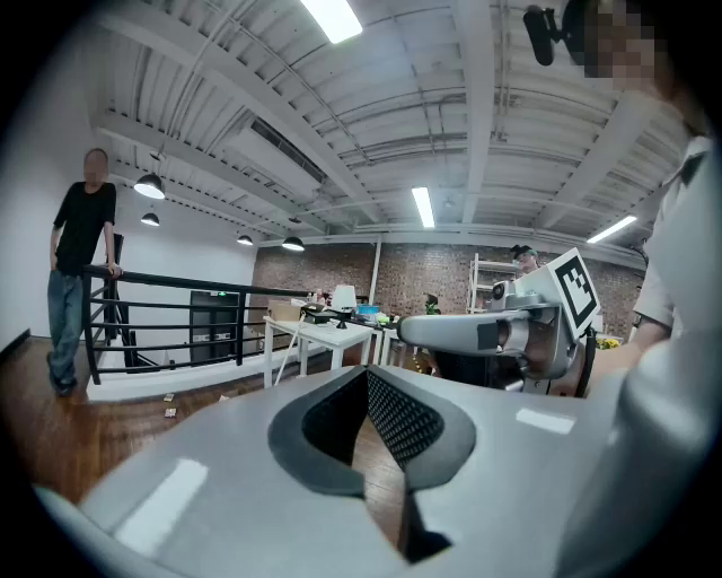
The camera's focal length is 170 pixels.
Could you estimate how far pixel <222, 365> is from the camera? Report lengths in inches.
56.0
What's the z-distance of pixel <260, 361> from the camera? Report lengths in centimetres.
174.8
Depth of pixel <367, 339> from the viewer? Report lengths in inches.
59.5
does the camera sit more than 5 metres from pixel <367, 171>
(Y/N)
N.
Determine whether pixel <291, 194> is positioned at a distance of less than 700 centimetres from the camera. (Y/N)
Y.
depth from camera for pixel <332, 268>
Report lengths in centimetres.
490.1
